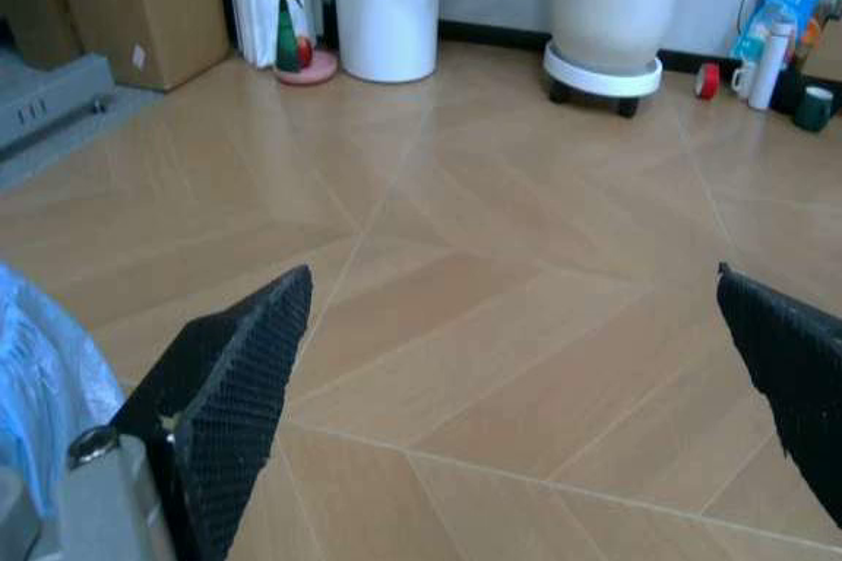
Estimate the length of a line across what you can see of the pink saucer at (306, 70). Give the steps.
Real size: about 20.5 cm
Opposite edges: (283, 81), (335, 58)
Size in pixels = sqrt((335 - 283)^2 + (81 - 58)^2) = 57 px
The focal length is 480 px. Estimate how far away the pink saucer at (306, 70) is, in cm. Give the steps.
Distance from the camera = focal length * real size / size in pixels = 480 * 20.5 / 57 = 172.6 cm
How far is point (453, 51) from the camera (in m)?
1.919
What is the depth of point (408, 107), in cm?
151.2
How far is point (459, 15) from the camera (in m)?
2.025
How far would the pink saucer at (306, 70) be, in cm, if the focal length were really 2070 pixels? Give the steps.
Distance from the camera = focal length * real size / size in pixels = 2070 * 20.5 / 57 = 744.5 cm
